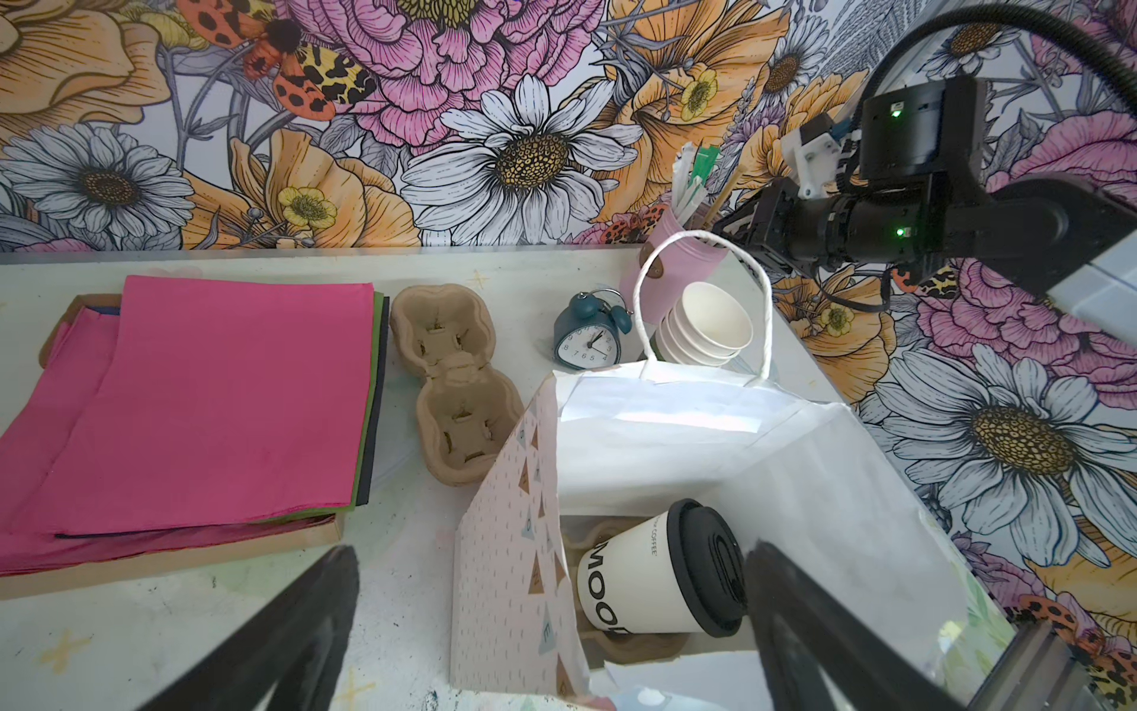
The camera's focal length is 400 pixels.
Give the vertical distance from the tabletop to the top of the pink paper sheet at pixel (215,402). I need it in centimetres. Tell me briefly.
Its top is 7.7 centimetres up.

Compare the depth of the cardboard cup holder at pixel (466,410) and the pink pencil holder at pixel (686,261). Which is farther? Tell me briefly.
The pink pencil holder is the more distant one.

